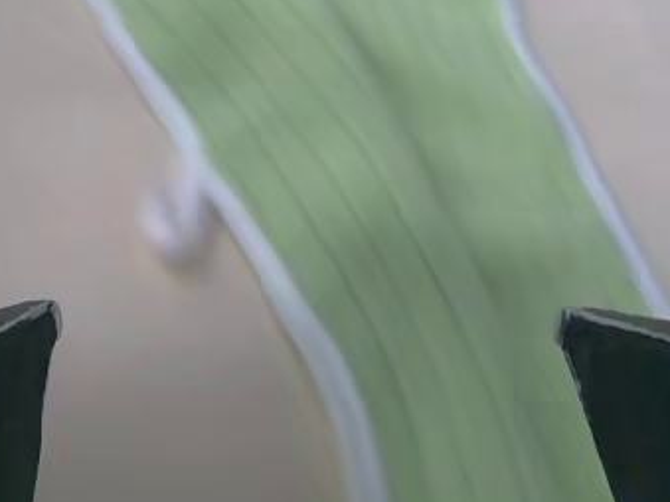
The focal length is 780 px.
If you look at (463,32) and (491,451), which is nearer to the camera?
(491,451)

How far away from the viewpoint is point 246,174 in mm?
241

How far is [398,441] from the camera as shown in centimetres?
20.9

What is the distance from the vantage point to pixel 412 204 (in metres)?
0.249

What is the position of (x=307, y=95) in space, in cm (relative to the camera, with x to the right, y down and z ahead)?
(-1.0, -5.2, 26.2)

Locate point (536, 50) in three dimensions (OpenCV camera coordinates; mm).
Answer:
(75, -76, 303)

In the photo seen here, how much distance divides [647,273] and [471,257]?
0.061 metres

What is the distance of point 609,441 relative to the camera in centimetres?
9.6

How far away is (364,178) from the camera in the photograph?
0.819 feet

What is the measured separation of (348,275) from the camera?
231 millimetres

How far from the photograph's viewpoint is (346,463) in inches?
8.01

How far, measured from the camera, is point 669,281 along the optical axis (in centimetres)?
26.2

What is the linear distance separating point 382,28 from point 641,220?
0.365 ft

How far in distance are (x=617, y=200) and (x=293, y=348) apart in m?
0.129

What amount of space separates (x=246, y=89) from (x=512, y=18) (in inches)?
4.59

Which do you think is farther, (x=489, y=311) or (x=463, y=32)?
(x=463, y=32)

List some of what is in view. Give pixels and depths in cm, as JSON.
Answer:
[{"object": "towel", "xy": [362, 125], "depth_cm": 26.1}]
